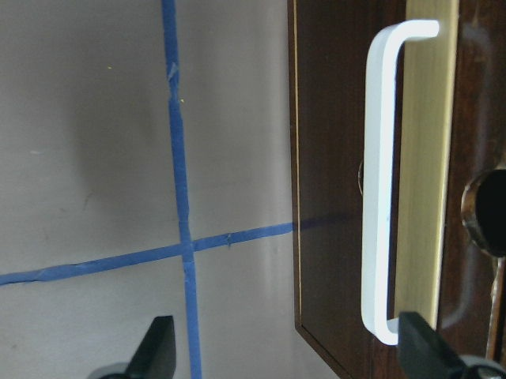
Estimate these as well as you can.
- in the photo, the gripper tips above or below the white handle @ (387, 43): below
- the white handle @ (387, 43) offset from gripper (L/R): 0.047 meters to the right
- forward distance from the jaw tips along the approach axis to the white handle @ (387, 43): 0.017 meters
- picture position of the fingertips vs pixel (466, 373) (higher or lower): higher
